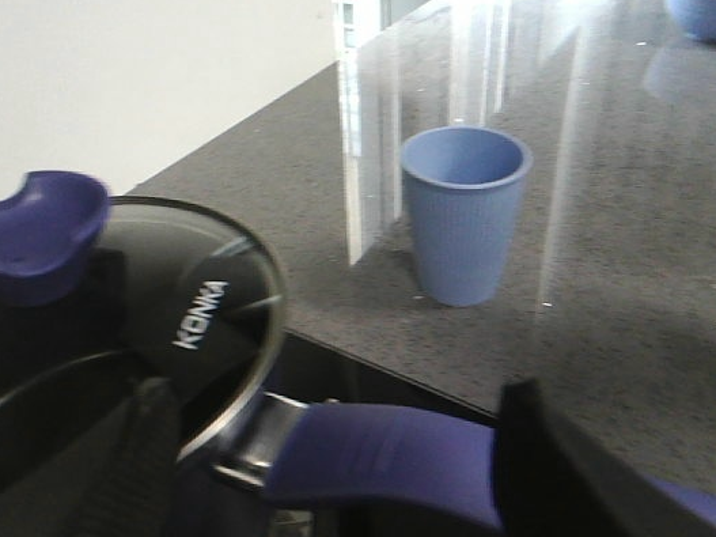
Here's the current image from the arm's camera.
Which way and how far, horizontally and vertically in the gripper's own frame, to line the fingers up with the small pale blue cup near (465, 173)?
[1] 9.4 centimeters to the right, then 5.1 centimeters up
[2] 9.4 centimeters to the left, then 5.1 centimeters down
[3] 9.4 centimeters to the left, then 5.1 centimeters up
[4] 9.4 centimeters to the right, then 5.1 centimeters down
[4] 9.4 centimeters to the right, then 5.1 centimeters down
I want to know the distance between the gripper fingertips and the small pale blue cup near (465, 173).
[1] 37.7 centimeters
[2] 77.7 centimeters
[1] 37.7 centimeters
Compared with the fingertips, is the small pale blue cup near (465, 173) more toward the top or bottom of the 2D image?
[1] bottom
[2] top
[2] top
